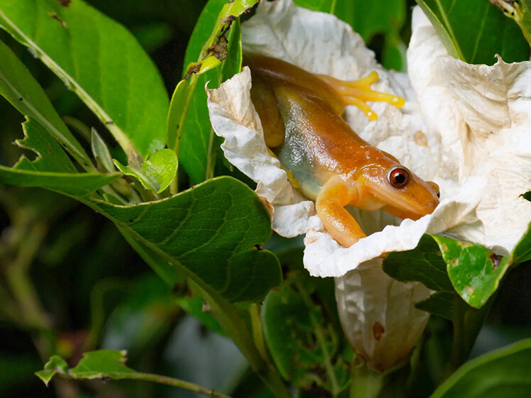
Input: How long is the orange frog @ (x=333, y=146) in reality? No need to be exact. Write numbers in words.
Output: Four centimetres
